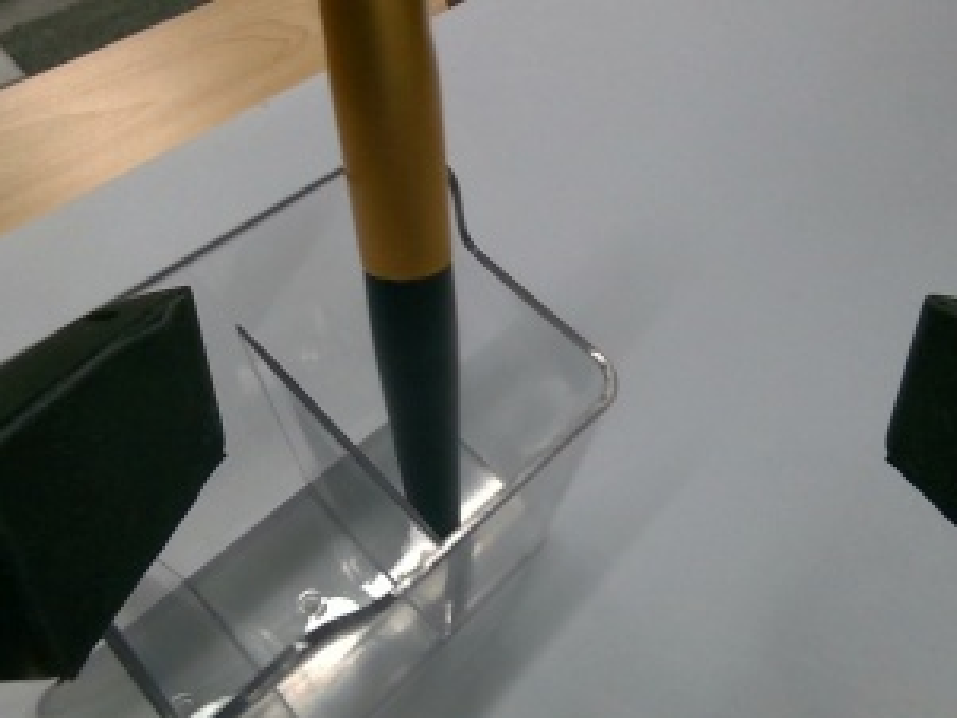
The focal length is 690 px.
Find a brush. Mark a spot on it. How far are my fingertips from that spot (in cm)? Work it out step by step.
Where the fingertips would meet: at (545, 351), depth ≈ 10.8 cm
Brush: at (411, 271), depth ≈ 12.1 cm
Forward = object depth - fingertip depth = 12.1 - 10.8 = 1.3 cm
Right of the fingertips ≈ -2.3 cm
Down from the fingertips ≈ -1.5 cm
Distance = sqrt(forward^2 + right^2 + down^2) = sqrt(1.3^2 + (-2.3)^2 + (-1.5)^2) = 3.0 cm
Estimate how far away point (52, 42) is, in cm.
125.2
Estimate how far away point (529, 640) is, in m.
0.183
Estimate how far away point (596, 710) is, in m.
0.176
